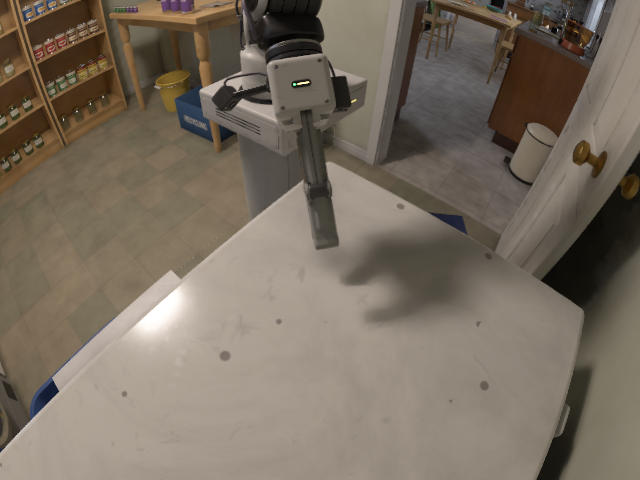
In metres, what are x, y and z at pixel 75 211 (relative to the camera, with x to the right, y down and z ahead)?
(-1.467, -0.171, 1.609)

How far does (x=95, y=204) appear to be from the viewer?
5.412 ft

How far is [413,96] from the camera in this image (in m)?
2.625

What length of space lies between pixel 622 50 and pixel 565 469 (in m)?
0.925

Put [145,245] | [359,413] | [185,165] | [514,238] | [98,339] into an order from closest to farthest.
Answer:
[359,413] < [98,339] < [514,238] < [145,245] < [185,165]

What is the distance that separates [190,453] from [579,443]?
0.581 m

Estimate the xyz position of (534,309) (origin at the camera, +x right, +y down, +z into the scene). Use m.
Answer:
(0.308, 0.100, 0.400)

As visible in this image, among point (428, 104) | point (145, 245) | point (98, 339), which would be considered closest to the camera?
point (98, 339)

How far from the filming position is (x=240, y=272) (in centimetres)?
42.1

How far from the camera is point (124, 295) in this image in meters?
1.302

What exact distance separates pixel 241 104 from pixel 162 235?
1117mm

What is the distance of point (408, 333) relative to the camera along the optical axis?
377 millimetres

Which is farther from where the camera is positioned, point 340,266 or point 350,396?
point 340,266

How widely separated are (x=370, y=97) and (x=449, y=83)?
6.038 feet

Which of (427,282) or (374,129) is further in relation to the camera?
(374,129)

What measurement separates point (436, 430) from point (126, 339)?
1.235ft

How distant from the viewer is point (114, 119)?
2.273 m

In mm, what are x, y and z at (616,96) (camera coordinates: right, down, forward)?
(651, -315, 471)

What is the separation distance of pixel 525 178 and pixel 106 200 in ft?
8.775

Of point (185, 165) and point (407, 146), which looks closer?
point (185, 165)

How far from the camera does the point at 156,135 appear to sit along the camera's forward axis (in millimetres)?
2097

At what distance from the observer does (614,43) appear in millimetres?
565

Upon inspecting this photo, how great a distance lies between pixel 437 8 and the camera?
2.853 meters
